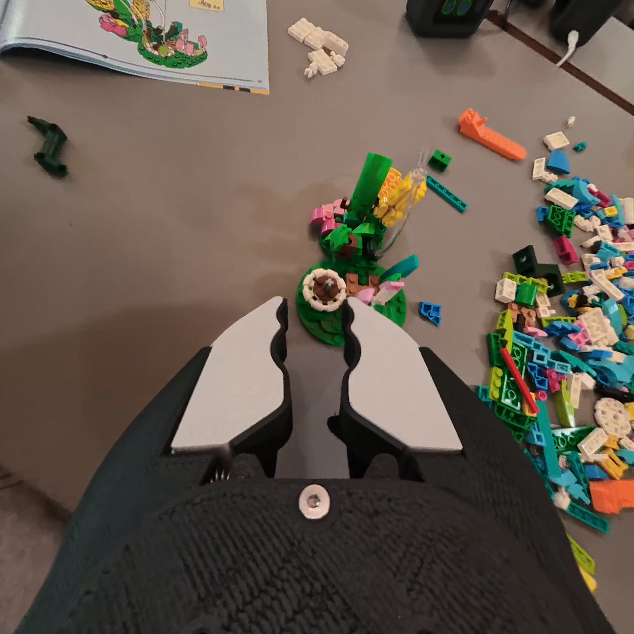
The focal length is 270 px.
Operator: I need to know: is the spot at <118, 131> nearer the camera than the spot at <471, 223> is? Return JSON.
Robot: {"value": true}
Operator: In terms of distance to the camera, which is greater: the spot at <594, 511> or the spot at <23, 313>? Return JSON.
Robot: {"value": "spot at <594, 511>"}
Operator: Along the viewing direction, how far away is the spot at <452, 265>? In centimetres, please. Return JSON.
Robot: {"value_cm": 21}
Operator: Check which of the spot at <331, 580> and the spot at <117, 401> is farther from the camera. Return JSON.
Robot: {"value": "spot at <117, 401>"}
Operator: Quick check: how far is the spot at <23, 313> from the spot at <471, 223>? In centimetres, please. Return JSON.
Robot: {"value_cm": 32}
